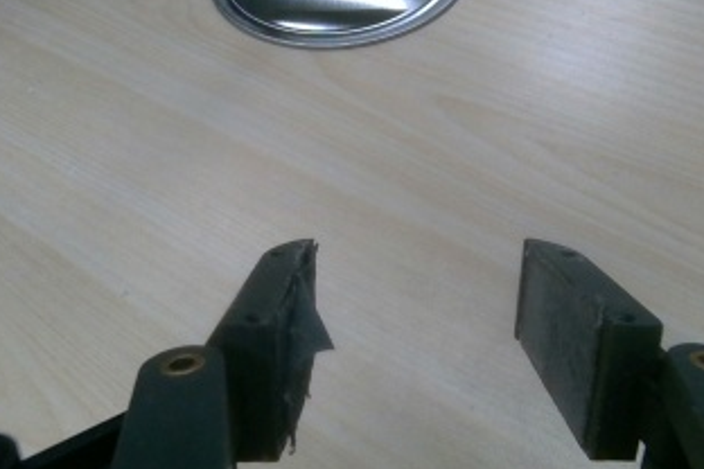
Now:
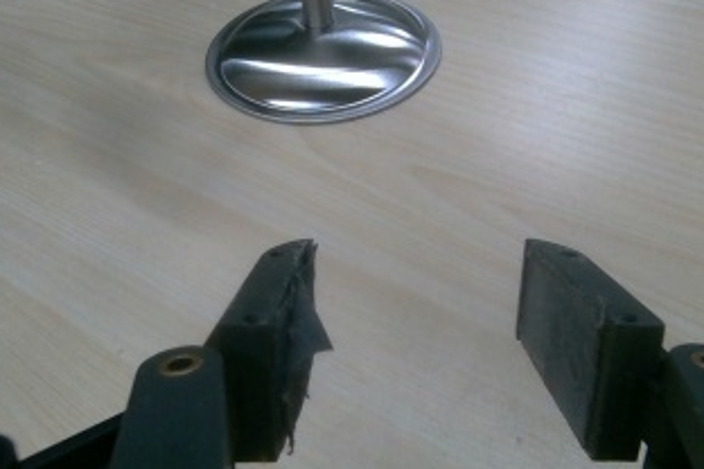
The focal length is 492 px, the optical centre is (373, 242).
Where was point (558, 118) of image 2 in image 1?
[602, 44]
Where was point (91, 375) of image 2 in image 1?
[95, 317]
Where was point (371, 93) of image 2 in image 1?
[393, 14]
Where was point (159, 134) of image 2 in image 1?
[160, 59]
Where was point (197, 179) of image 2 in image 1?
[202, 109]
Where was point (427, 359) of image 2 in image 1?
[454, 306]
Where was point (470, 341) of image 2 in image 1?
[500, 288]
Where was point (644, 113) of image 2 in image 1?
[700, 39]
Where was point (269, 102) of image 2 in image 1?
[280, 24]
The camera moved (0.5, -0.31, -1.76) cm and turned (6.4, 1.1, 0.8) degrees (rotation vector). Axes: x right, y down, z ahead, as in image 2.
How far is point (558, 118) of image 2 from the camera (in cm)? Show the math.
Match in image 1: (602, 44)
Lens distortion: small
Without the rotation = (602, 44) rotated by (-6.4, -1.1, -0.8) degrees = (580, 104)
Parallax in x = 580 - 558 = 22 px
Pixels from centre = 580 - 373 = 207 px
Depth = (focal length * move right - pixels from centre * move ahead) / parallax = (492 * 0.5 - 207 * (-1.76)) / 22 = (246 - (-364.32)) / 22 = 610.32 / 22 = 27.7 cm
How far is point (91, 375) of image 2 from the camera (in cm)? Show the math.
Match in image 1: (95, 317)
Lens distortion: small
Without the rotation = (95, 317) rotated by (-6.4, -1.1, -0.8) degrees = (77, 380)
Parallax in x = 77 - 91 = -14 px
Pixels from centre = 77 - 373 = -296 px
Depth = (focal length * move right - pixels from centre * move ahead) / parallax = (492 * 0.5 - (-296) * (-1.76)) / (-14) = (246 - 520.96) / (-14) = -274.96 / (-14) = 19.6 cm
